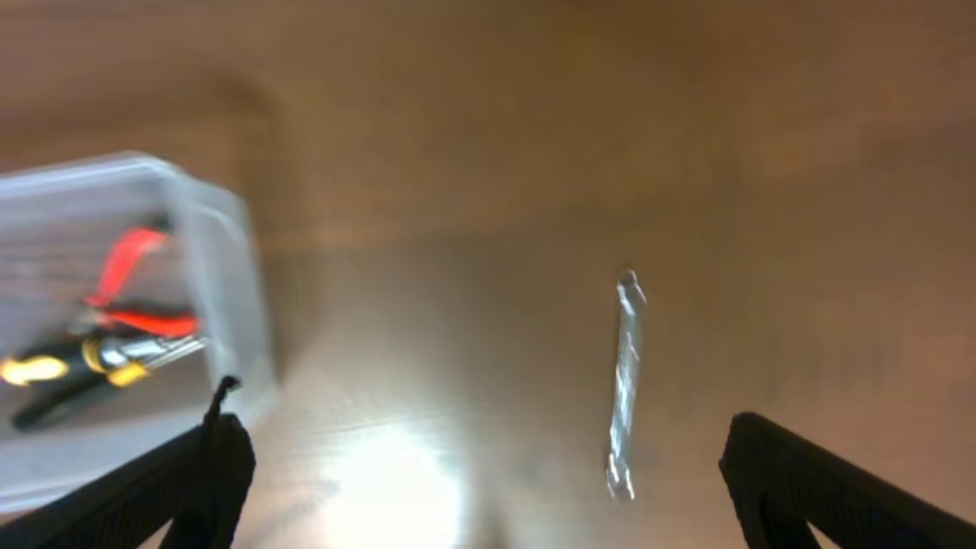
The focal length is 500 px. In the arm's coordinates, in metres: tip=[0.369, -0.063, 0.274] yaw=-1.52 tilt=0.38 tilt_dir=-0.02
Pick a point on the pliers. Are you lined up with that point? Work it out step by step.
Pliers: at (99, 314)
Going straight down, the gripper lands at: (473, 299)
Offset right in the image ≈ -0.285 m
Offset up in the image ≈ -0.015 m
Image right, in the arm's axes = (cos(yaw), sin(yaw)) = (cos(-1.52), sin(-1.52)) = (0.051, -0.999)
Image up, in the arm's axes = (-sin(yaw), cos(yaw)) = (0.999, 0.051)
Move = offset right * image right + offset up * image up = -0.285 * (0.051, -0.999) + (-0.015) * (0.999, 0.051) = (-0.030, 0.284) m
Goal = tip + move = (0.369, -0.063) + (-0.030, 0.284) = (0.339, 0.221) m
Length of the move = sqrt((-0.030)^2 + 0.284^2) = 0.286 m
Lined up (within 0.02 m)? 0.286 >= 0.02, so no
